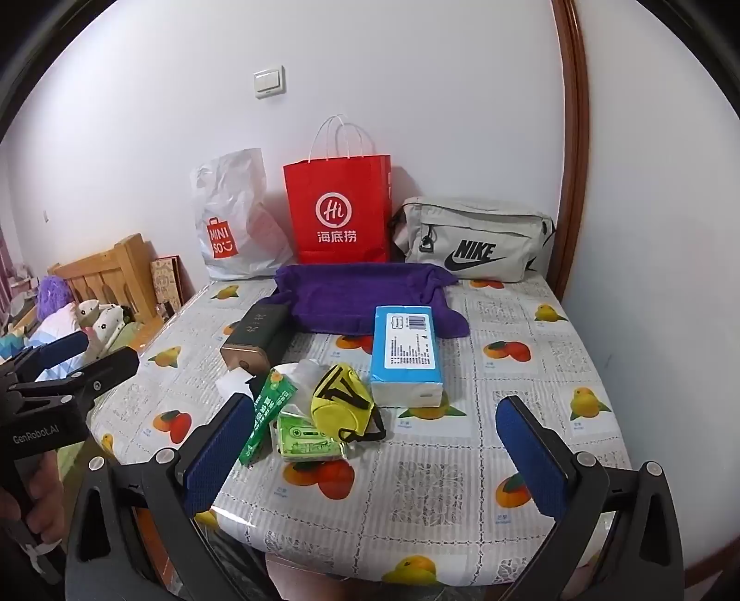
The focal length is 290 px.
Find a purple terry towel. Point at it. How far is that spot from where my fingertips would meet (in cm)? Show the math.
Where the fingertips would meet: pixel (378, 392), depth ≈ 12.9 cm
Purple terry towel: pixel (329, 299), depth ≈ 58.6 cm
Forward = object depth - fingertip depth = 58.6 - 12.9 = 45.7 cm
Right of the fingertips ≈ -9.7 cm
Down from the fingertips ≈ -6.8 cm
Distance = √(forward² + right² + down²) = √(45.7² + (-9.7)² + (-6.8)²) = 47.2 cm
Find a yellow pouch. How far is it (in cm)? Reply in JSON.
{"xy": [342, 407], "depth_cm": 29.3}
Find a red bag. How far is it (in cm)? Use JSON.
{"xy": [337, 199], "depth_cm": 59.7}
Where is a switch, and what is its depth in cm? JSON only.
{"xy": [271, 80], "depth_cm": 52.3}
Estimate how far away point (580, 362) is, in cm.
40.1
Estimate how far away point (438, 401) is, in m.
0.354
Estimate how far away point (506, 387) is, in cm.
37.8
